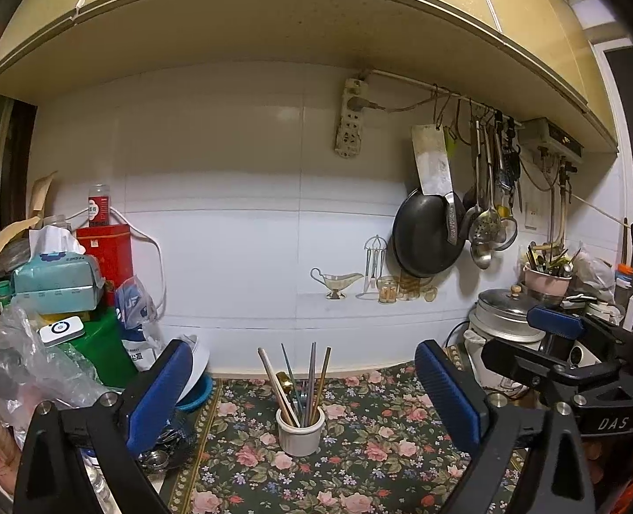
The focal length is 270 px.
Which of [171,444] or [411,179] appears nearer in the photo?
[171,444]

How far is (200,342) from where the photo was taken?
54.9cm

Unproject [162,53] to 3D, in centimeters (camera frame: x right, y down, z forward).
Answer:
(-34.3, -47.2, 40.9)

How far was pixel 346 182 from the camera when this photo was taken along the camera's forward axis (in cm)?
62.7

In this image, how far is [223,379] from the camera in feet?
2.13

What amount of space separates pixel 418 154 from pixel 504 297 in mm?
462

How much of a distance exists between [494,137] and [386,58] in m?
0.37

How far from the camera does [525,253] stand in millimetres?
778

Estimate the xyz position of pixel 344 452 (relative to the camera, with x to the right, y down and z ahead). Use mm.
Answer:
(62, 402, 450)

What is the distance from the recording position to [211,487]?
12.74 inches

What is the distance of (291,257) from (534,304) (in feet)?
2.28

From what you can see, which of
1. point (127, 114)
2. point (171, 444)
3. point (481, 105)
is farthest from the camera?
point (481, 105)

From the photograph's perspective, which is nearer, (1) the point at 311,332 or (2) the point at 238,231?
(2) the point at 238,231

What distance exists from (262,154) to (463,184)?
545 mm

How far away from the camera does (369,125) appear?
609 millimetres

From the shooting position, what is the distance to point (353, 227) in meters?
0.65

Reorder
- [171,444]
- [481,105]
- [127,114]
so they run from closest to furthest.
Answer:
[171,444], [127,114], [481,105]

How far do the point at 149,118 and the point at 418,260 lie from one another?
2.474ft

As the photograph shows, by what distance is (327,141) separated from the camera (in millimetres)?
600

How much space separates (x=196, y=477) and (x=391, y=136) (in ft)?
2.85

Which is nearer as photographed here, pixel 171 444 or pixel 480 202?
pixel 171 444

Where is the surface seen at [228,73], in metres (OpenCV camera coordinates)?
(-0.209, -0.453, 0.525)

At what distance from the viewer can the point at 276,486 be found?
352 mm
